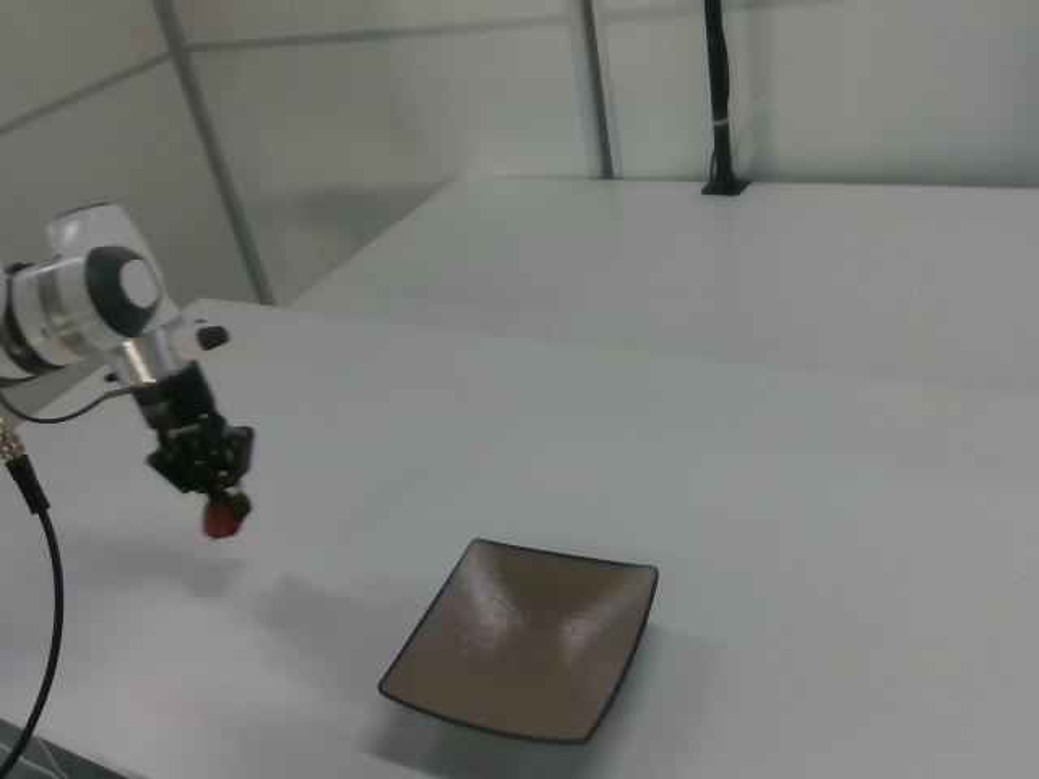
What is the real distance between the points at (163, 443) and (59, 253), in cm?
24.6
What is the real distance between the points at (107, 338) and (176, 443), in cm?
18.5
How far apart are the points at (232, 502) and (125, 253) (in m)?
0.30
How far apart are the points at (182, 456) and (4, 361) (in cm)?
22.3
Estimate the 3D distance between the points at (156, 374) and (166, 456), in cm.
12.6
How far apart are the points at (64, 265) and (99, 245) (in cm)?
4.5
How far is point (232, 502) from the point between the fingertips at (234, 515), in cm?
2.5
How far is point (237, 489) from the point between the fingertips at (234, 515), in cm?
3.5
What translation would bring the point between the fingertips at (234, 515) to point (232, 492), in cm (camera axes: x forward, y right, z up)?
-2.2, 0.5, 2.8
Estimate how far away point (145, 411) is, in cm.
103.9
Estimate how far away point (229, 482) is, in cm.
108.5
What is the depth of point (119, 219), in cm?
98.5
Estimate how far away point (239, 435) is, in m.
1.05
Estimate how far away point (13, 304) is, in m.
0.89
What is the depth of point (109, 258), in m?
0.92
